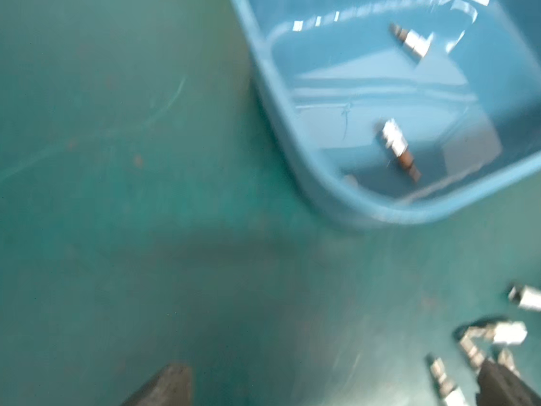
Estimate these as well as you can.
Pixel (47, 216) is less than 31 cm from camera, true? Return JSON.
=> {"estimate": true}
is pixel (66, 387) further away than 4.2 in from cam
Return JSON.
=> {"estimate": true}
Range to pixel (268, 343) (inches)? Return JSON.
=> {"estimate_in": 6.4}
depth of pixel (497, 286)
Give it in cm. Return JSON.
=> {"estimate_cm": 17.4}
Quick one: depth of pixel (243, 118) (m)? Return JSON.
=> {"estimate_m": 0.198}
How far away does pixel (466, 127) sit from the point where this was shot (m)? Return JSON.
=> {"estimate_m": 0.202}
